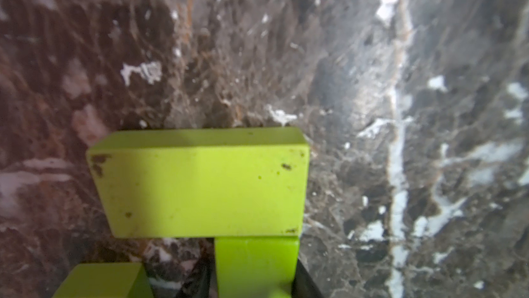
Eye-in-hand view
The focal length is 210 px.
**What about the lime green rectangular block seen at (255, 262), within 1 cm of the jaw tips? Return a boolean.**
false

